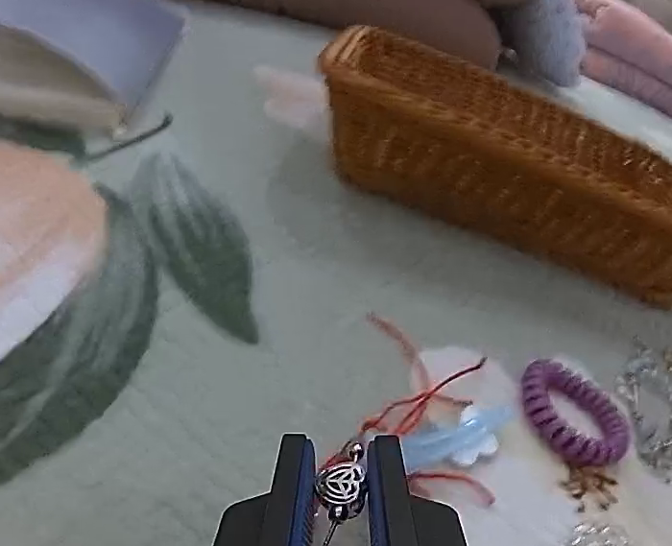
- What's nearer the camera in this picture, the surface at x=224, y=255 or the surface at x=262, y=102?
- the surface at x=224, y=255
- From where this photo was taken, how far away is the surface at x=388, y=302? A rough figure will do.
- about 25 centimetres
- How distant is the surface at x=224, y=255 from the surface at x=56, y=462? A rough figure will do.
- about 12 centimetres
